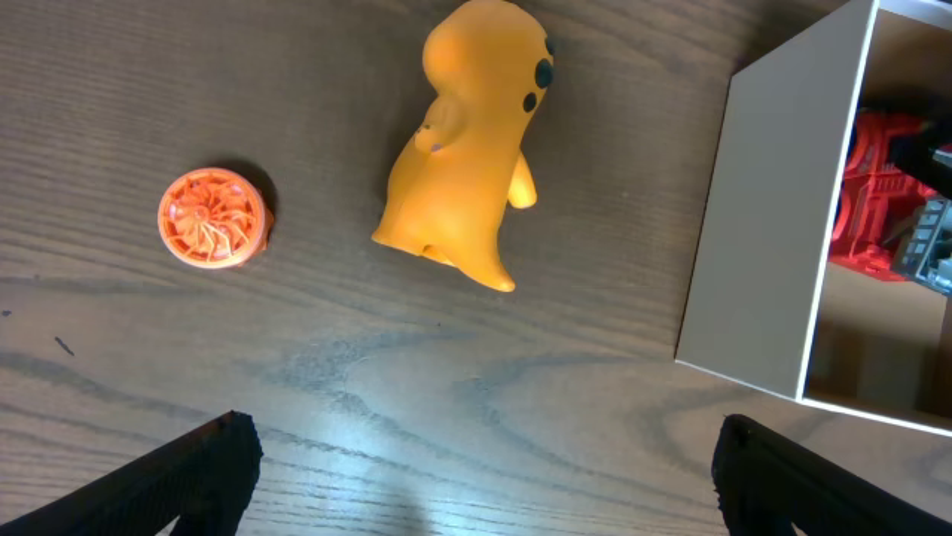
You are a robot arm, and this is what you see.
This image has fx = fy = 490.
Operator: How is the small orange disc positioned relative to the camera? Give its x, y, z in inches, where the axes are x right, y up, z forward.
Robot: -5.3, 1.0, 9.6
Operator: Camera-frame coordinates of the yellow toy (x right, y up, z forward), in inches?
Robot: -0.3, 1.8, 8.7
